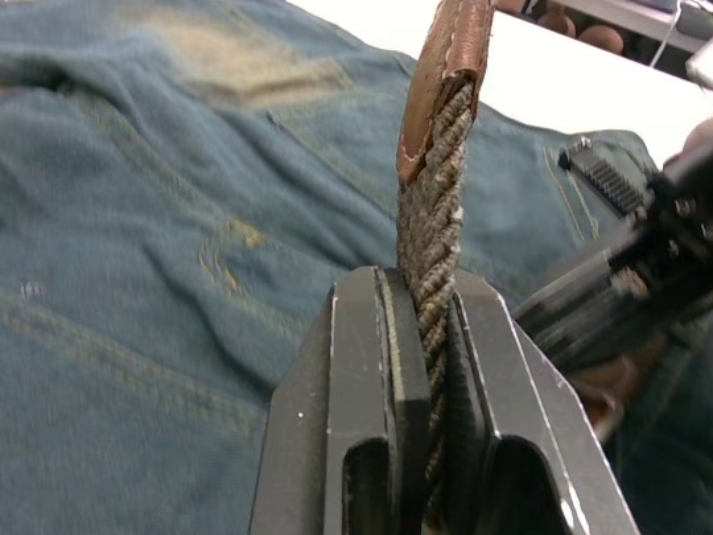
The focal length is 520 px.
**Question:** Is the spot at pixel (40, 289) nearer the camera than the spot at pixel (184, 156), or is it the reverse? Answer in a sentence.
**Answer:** Weighing the spot at pixel (40, 289) against the spot at pixel (184, 156) for camera distance, the nearer is the spot at pixel (40, 289).

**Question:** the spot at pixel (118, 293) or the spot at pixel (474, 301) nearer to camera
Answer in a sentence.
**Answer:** Of the spot at pixel (118, 293) and the spot at pixel (474, 301), the one in front from the camera's view is the spot at pixel (474, 301).

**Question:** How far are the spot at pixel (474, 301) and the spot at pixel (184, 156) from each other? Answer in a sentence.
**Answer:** In the real scene, the spot at pixel (474, 301) and the spot at pixel (184, 156) are separated by 9.8 inches, point to point.

